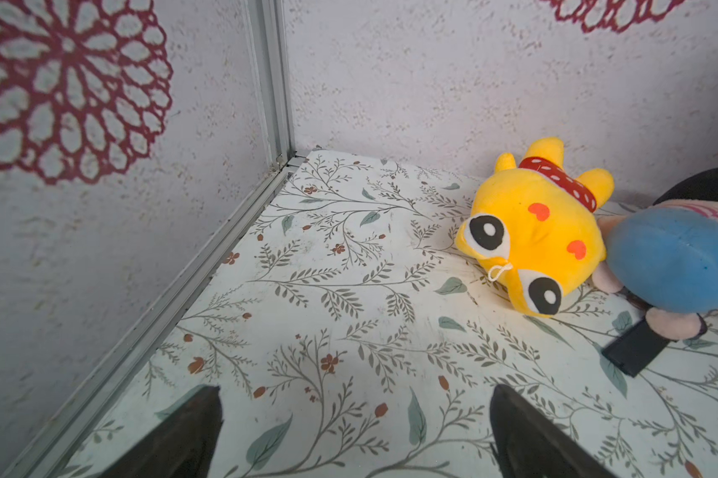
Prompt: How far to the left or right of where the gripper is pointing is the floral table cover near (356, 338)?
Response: 1.0 cm left

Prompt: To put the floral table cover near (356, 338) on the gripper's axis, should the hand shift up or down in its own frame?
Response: down

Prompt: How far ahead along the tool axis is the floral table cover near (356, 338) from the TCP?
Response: 10.6 cm

